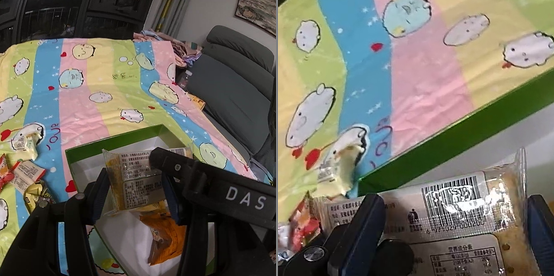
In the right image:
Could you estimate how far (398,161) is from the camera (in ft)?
0.790

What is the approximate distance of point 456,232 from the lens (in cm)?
10.9

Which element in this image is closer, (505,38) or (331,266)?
(331,266)

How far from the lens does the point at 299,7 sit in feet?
1.930

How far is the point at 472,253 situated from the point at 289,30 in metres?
0.669

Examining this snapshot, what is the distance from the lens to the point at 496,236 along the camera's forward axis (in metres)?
0.104

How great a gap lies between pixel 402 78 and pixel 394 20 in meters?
0.181

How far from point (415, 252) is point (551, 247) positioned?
0.060 metres

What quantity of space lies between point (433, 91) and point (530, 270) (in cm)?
30.2

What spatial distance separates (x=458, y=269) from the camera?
0.108 metres

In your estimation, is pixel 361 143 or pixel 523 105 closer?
pixel 523 105

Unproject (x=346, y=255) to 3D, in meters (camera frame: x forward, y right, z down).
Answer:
(0.078, -0.022, 0.036)

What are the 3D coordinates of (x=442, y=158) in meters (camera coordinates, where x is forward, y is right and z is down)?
(0.243, 0.023, 0.018)

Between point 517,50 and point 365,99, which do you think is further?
point 365,99

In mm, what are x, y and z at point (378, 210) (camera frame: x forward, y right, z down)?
(109, -15, 29)

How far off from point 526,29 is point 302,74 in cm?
50.9

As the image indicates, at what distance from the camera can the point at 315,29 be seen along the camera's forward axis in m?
0.585

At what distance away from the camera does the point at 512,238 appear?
0.102 metres

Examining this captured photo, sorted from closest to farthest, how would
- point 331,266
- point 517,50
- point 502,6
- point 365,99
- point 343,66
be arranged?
point 331,266, point 517,50, point 502,6, point 365,99, point 343,66

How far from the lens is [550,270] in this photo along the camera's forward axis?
7.6 centimetres

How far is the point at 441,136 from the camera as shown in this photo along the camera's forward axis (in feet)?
0.744

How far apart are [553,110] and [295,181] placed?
1.394 ft

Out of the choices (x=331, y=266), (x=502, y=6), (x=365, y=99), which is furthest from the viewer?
(x=365, y=99)
